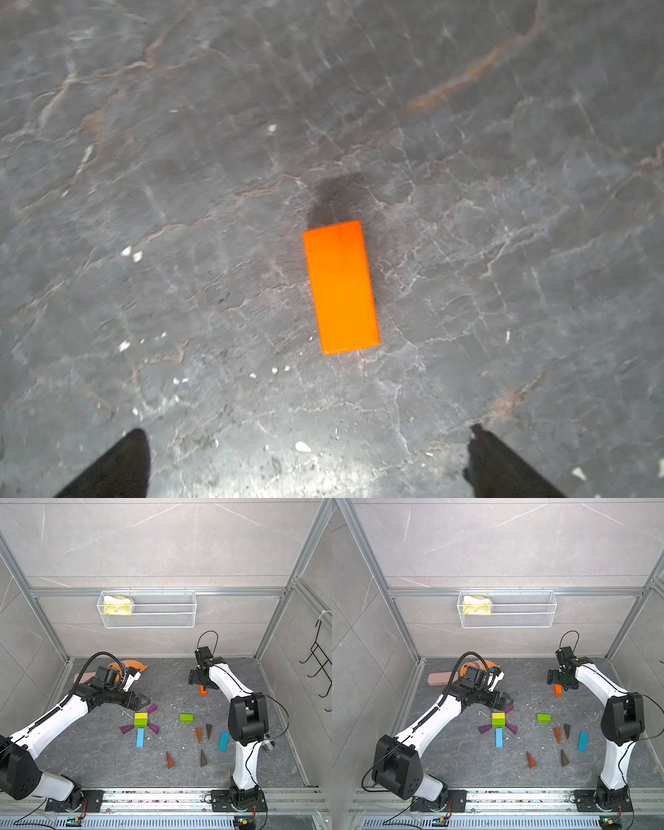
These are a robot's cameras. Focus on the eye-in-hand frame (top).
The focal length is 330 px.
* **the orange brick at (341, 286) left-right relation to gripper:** right
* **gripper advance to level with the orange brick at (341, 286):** 3.1in
